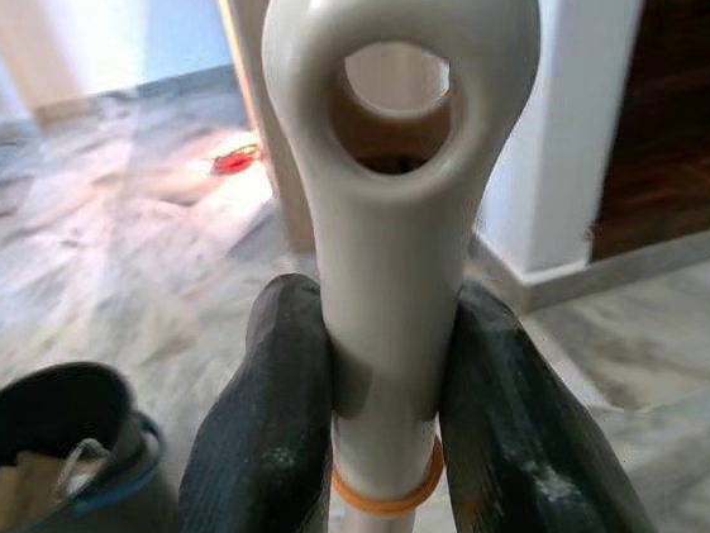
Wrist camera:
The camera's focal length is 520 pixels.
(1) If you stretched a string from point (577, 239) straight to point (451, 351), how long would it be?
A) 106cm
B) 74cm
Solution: A
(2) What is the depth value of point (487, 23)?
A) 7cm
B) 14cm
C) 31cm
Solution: A
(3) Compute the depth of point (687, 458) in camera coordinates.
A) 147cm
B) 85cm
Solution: B
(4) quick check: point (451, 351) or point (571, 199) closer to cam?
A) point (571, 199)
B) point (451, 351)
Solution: B
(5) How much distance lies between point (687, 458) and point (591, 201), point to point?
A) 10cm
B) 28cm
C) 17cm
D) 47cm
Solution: D
